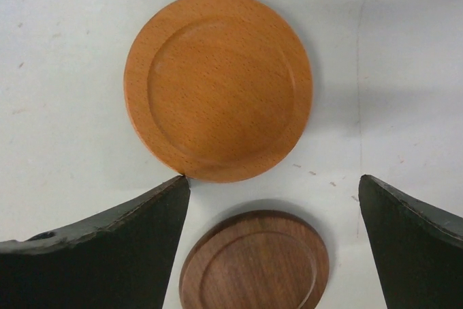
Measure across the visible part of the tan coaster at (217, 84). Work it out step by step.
True span ≈ 8.9 cm
Edges: (124, 87), (312, 87)
Apparent span = 312 - 124 = 188 px
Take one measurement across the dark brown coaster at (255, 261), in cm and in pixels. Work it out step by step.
True span ≈ 8.5 cm
Edges: (186, 259), (328, 259)
Apparent span = 328 - 186 = 142 px
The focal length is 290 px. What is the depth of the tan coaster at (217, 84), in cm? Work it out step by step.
Distance = focal length * true span / apparent span = 290 * 8.9 / 188 = 13.7 cm
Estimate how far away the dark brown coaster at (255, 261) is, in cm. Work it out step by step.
Distance = focal length * true span / apparent span = 290 * 8.5 / 142 = 17.4 cm
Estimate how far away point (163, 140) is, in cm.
14.0
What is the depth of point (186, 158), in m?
0.14
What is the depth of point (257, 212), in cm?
16.5
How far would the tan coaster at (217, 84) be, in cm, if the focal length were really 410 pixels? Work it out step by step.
Distance = focal length * true span / apparent span = 410 * 8.9 / 188 = 19.4 cm
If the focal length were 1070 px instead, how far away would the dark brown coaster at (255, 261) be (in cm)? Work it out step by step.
Distance = focal length * true span / apparent span = 1070 * 8.5 / 142 = 64.0 cm
